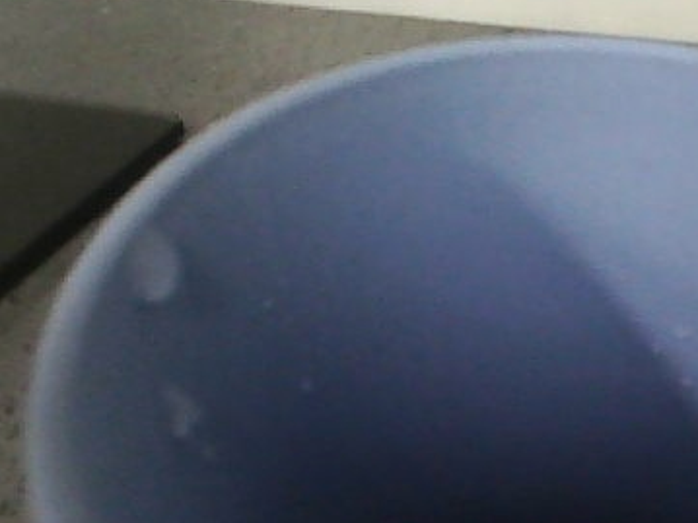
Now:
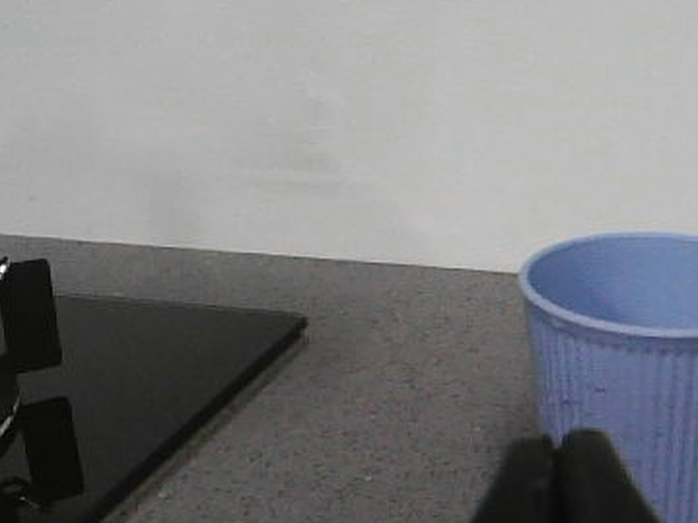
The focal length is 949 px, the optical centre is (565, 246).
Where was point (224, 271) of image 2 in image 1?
[118, 27]
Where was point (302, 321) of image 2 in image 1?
[177, 127]
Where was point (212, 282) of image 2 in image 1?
[94, 48]
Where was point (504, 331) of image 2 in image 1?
hidden
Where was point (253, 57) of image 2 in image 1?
out of view
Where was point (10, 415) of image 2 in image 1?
out of view
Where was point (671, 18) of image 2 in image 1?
out of view
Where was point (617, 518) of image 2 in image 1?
on the gripper
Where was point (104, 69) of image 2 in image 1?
out of view
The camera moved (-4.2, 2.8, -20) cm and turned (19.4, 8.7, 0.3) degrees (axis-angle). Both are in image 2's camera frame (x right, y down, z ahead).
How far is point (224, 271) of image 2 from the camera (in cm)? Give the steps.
In image 1: (118, 27)
Lens distortion: small
Corrected for the turn = (118, 27) rotated by (-19.4, -8.7, -0.3) degrees = (-63, 351)
Disparity in x = -63 - 224 = -287 px
Pixels from centre = -63 - 565 = -628 px
Depth = (focal length · move right - pixels from centre · move ahead) / disparity = (949 · (-4.2) - (-628) · (-20)) / (-287) = (-3985.8 - 12560) / (-287) = -16545.8 / (-287) = 57.7 cm
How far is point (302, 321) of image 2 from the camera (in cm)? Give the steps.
In image 1: (177, 127)
Lens distortion: small
Corrected for the turn = (177, 127) rotated by (-19.4, -8.7, -0.3) degrees = (-13, 459)
Disparity in x = -13 - 302 = -315 px
Pixels from centre = -13 - 565 = -578 px
Depth = (focal length · move right - pixels from centre · move ahead) / disparity = (949 · (-4.2) - (-578) · (-20)) / (-315) = (-3985.8 - 11560) / (-315) = -15545.8 / (-315) = 49.4 cm
